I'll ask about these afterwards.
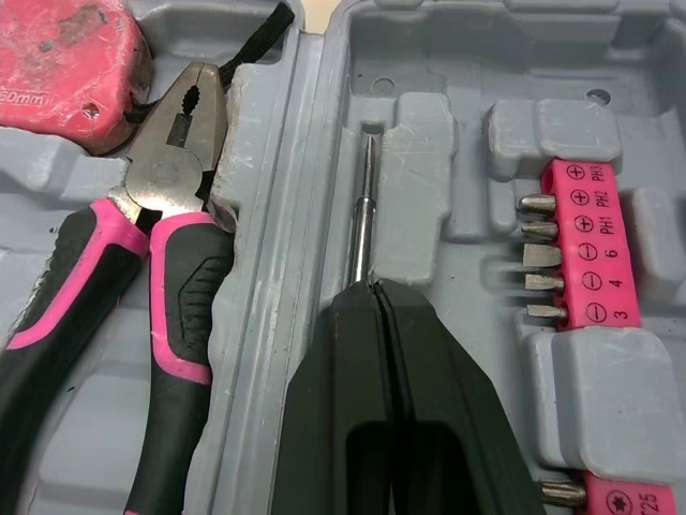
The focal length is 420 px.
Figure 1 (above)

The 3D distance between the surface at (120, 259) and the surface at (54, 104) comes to 2 in.
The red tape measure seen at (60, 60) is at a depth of 5 in.
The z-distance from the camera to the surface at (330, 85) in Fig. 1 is 5 in.
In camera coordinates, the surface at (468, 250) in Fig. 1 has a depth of 5 in.
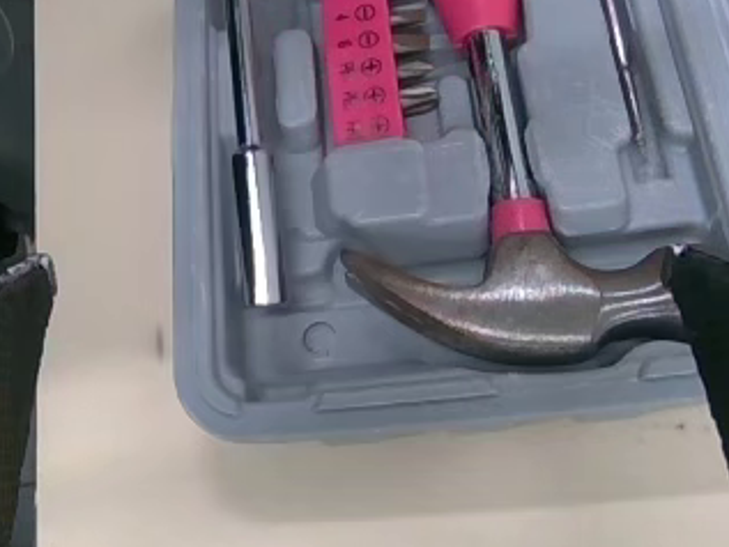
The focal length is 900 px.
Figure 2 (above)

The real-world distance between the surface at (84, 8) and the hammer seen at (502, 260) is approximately 6 in.
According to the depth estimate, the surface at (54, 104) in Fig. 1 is 5 in from the camera.
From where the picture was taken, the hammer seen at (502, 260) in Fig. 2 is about 7 in away.
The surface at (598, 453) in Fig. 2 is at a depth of 8 in.
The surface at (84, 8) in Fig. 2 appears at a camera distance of 10 in.
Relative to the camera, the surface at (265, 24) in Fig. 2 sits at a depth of 9 in.
